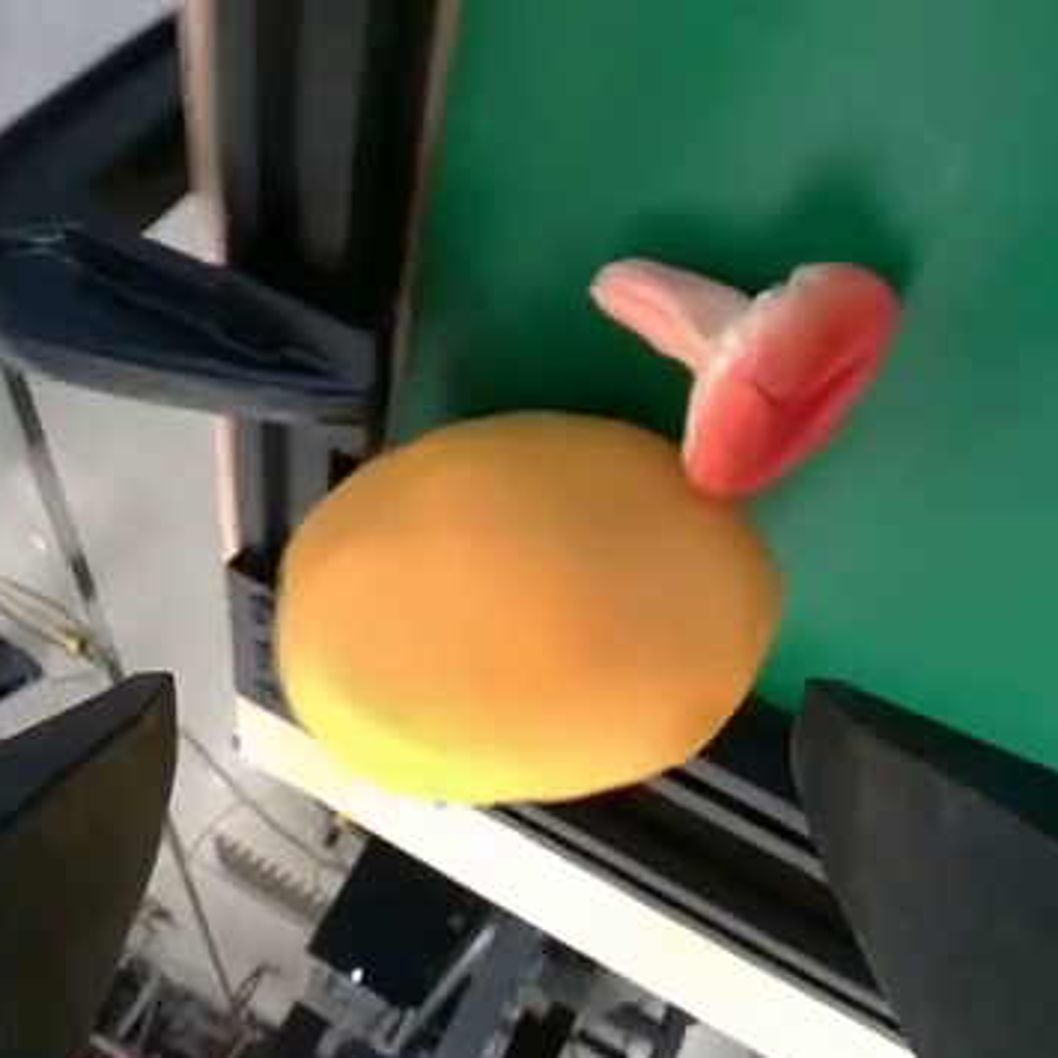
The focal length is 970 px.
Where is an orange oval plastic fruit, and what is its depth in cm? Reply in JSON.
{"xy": [529, 594], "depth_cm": 11.6}
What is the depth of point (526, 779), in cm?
12.7
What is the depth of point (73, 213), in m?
0.14
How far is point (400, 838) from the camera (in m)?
0.36
